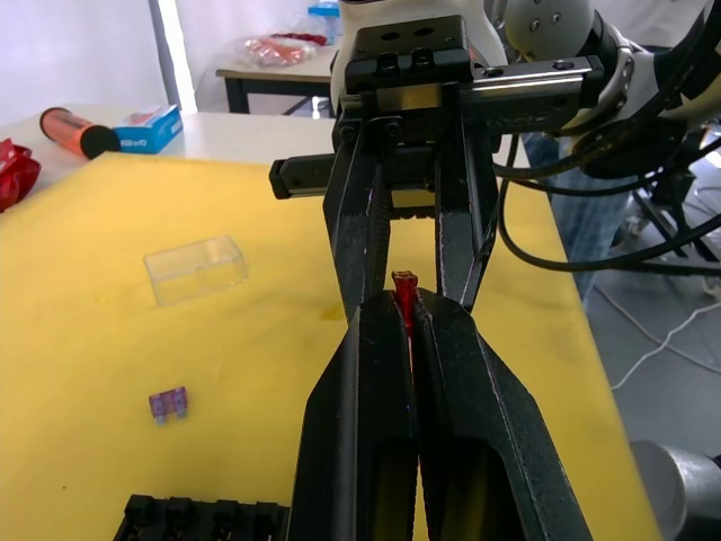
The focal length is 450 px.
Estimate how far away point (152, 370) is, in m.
0.258
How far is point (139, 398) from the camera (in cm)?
24.2
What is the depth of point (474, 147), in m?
0.135
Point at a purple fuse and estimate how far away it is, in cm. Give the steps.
Pixel: (167, 404)
Opposite edges: (151, 411), (187, 401)
Apparent size = √((187 - 151)² + (411 - 401)²) = 37 px
Physical size ≈ 1.8 cm
Depth = focal length · physical size / apparent size = 450 · 1.8 / 37 = 21.9 cm
